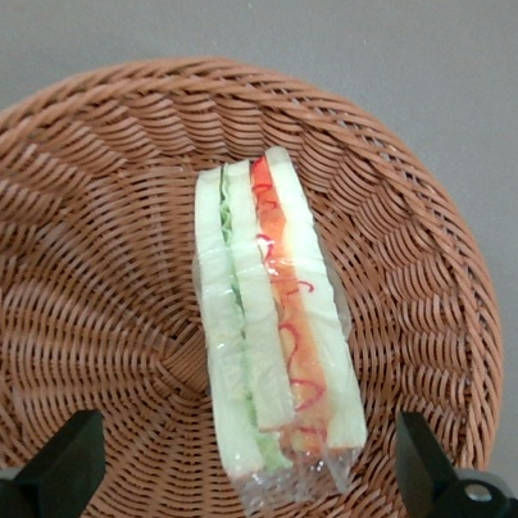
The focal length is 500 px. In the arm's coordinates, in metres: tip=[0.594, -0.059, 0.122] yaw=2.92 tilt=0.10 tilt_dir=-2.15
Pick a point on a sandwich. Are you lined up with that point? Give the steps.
Sandwich: pixel (268, 305)
Where the gripper would land: (253, 419)
Gap right in the picture ≈ 0.005 m
Gap up in the picture ≈ 0.035 m
Picture right, in the arm's axes = (cos(yaw), sin(yaw)) = (cos(2.92), sin(2.92)) = (-0.976, 0.220)
Picture up, in the arm's axes = (-sin(yaw), cos(yaw)) = (-0.220, -0.976)
Move = gap right × picture right + gap up × picture up = 0.005 × (-0.976, 0.220) + 0.035 × (-0.220, -0.976) = (-0.013, -0.033) m
Target = tip + move = (0.594, -0.059) + (-0.013, -0.033) = (0.581, -0.092) m
Length of the move = √((-0.013)² + (-0.033)²) = 0.035 m
Lined up (within 0.02 m)? 0.035 ≥ 0.02, so no
